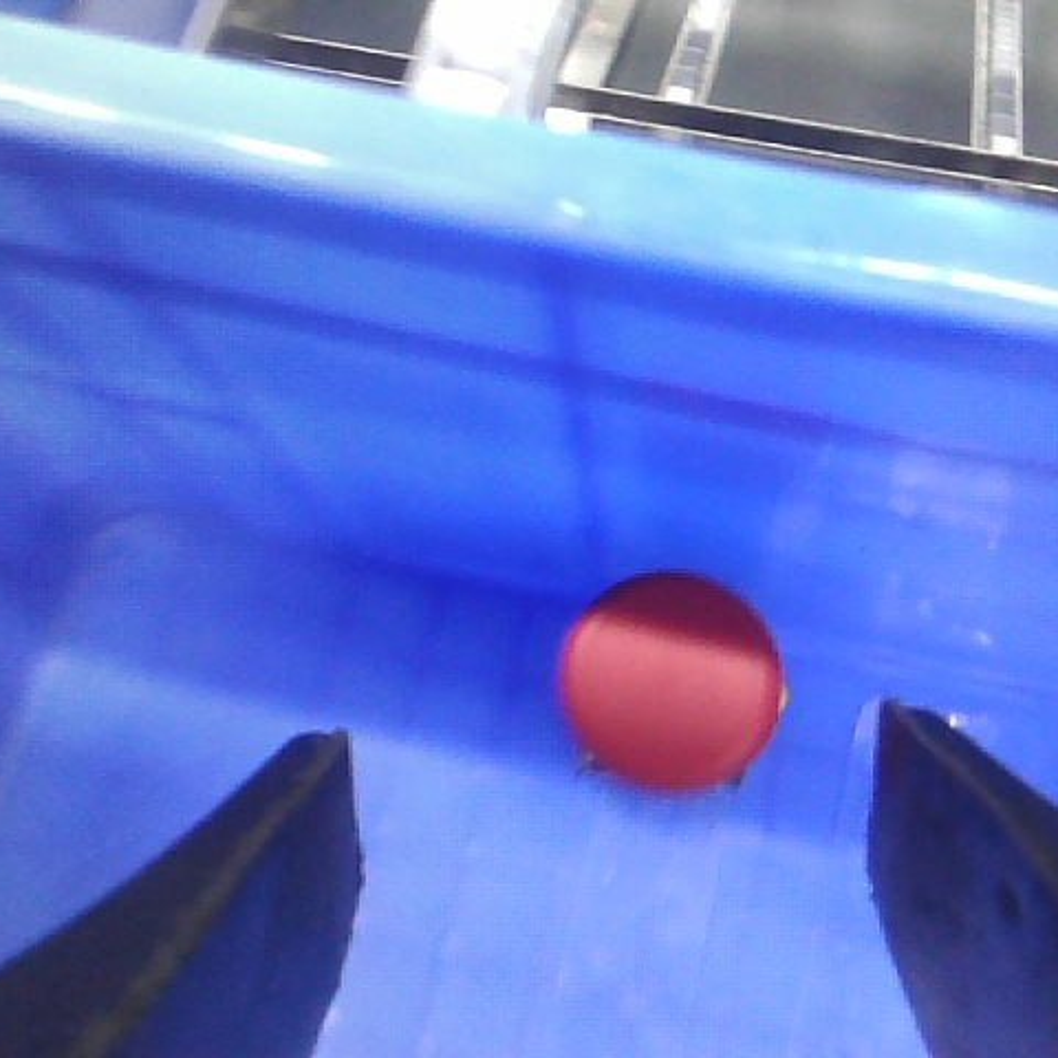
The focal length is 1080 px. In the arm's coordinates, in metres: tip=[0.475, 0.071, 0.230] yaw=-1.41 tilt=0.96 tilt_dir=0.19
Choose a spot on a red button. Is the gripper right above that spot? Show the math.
Red button: pixel (671, 666)
Going straight down, the gripper lands at: (644, 1021)
Error right in the picture ≈ 0.007 m
Error up in the picture ≈ 0.039 m
Picture right, in the arm's axes = (cos(yaw), sin(yaw)) = (cos(-1.41), sin(-1.41)) = (0.160, -0.987)
Picture up, in the arm's axes = (-sin(yaw), cos(yaw)) = (0.987, 0.160)
Move = error right × picture right + error up × picture up = 0.007 × (0.160, -0.987) + 0.039 × (0.987, 0.160) = (0.040, -0.001) m
Goal = tip + move = (0.475, 0.071) + (0.040, -0.001) = (0.515, 0.070) m
Distance to move = √(0.040² + (-0.001)²) = 0.040 m
Lined up (within 0.02 m)? 0.040 ≥ 0.02, so no
